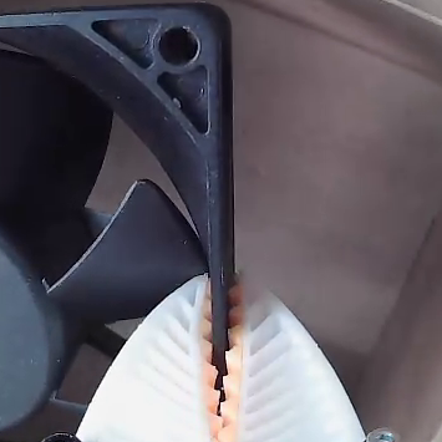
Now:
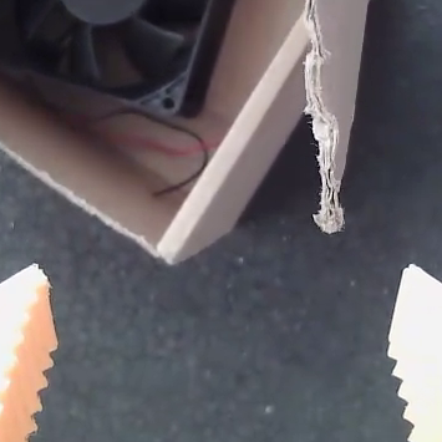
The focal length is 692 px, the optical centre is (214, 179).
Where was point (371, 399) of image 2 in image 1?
out of view
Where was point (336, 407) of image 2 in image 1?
out of view
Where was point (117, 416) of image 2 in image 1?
out of view
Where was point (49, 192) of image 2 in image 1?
hidden
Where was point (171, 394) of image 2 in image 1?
out of view
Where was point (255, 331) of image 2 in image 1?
out of view
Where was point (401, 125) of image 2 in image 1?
out of view
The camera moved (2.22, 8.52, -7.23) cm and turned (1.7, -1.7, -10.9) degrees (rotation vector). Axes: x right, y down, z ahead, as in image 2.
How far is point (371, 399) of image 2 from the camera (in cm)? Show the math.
Match in image 1: out of view, so can't triangulate
Estimated depth ≈ 26.8 cm
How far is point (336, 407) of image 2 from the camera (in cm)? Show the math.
Match in image 1: out of view, so can't triangulate
Estimated depth ≈ 27.2 cm
